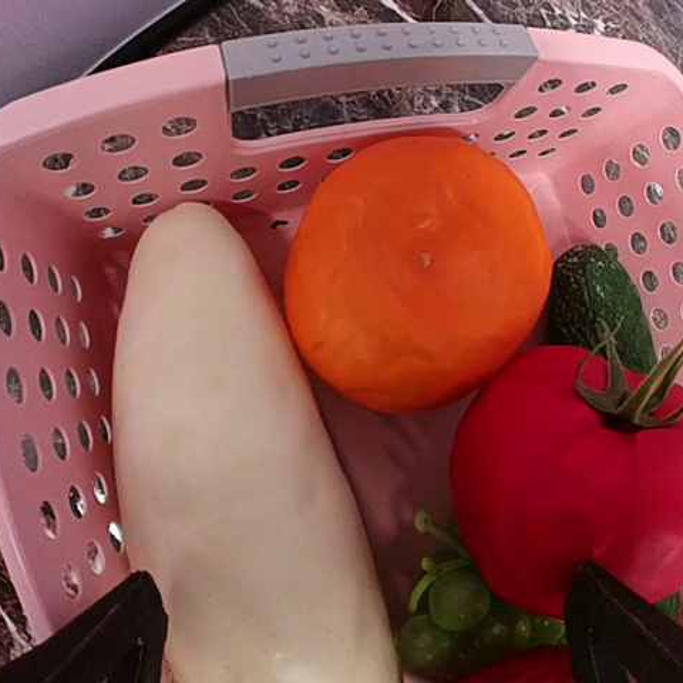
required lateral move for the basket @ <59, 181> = Left
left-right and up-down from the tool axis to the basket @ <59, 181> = 0.08m left, 0.08m up
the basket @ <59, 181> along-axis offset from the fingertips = 0.05m
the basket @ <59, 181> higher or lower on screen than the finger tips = Higher
